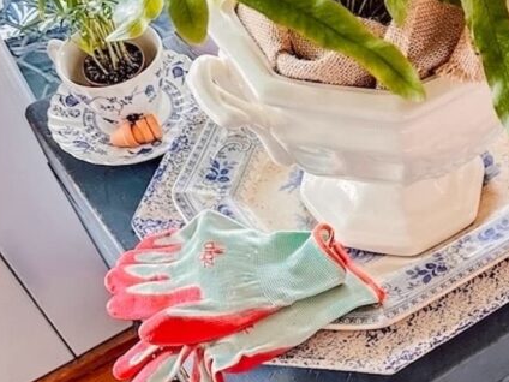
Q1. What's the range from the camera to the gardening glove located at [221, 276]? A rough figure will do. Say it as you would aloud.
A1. One thousand one hundred twenty-five millimetres

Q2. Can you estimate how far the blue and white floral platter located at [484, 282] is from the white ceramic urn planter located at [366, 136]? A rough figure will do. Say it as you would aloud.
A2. Two hundred thirteen millimetres

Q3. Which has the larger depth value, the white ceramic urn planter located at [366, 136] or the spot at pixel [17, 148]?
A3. The spot at pixel [17, 148]

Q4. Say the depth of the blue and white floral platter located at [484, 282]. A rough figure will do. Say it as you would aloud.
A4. One thousand one hundred eighty-two millimetres

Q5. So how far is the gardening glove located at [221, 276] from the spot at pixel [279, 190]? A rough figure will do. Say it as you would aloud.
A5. One hundred fifty-one millimetres

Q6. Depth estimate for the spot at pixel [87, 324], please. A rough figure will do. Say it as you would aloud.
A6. One thousand six hundred forty-four millimetres

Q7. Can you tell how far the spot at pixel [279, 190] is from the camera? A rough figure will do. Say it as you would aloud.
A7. One thousand two hundred forty-four millimetres

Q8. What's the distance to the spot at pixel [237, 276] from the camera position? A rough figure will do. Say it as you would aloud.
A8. One thousand one hundred twenty-seven millimetres

